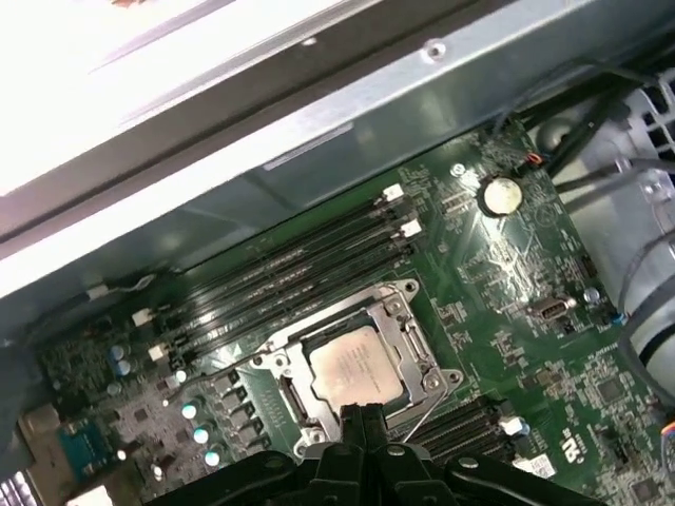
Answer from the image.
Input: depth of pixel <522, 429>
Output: 22.0 cm.
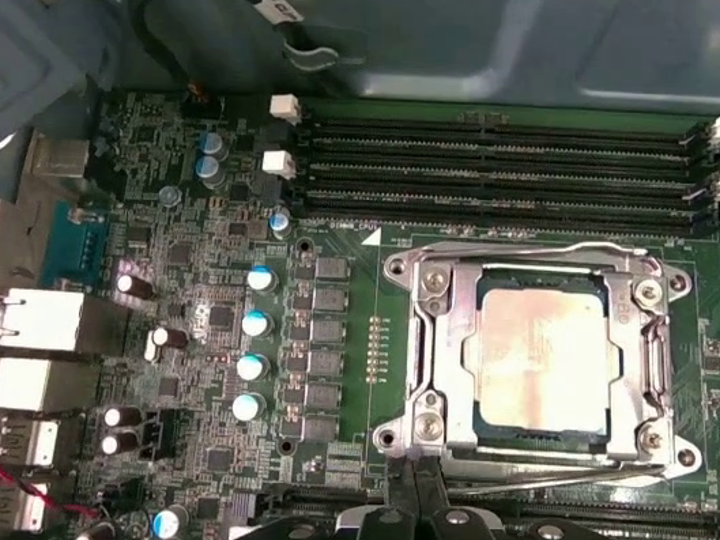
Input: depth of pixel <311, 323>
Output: 17.8 cm.
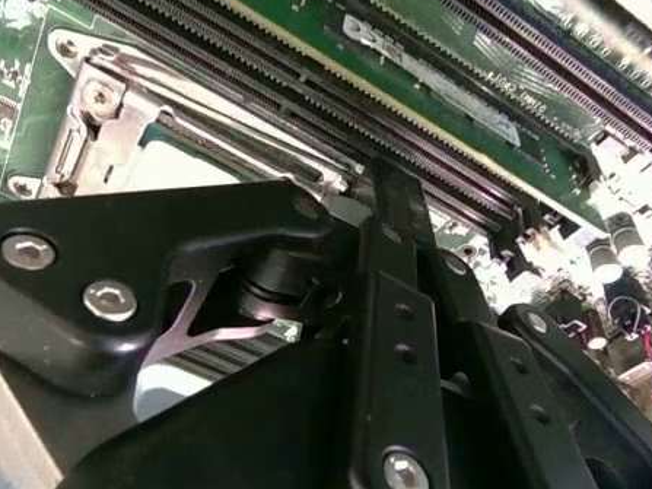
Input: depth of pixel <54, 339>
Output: 6.8 cm.
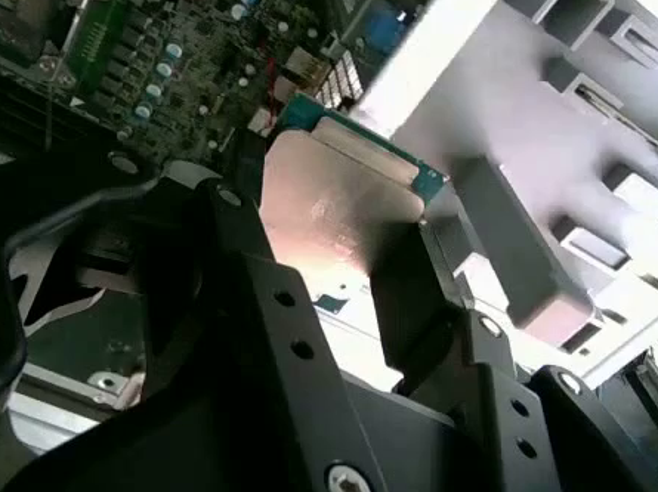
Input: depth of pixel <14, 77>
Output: 31.6 cm.
